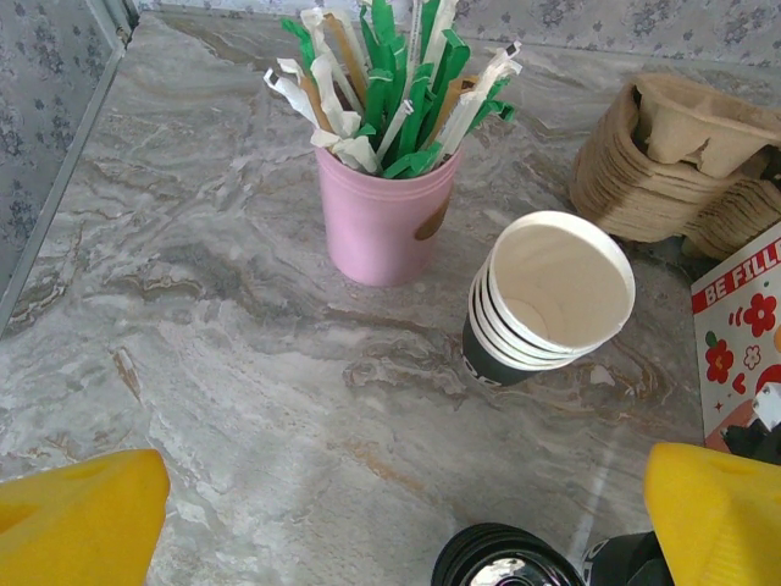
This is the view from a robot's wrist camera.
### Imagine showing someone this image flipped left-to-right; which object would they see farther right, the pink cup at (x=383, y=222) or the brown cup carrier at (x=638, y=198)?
The pink cup

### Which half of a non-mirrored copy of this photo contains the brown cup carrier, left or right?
Right

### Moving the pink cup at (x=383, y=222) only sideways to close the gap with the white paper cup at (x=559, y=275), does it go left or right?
Right

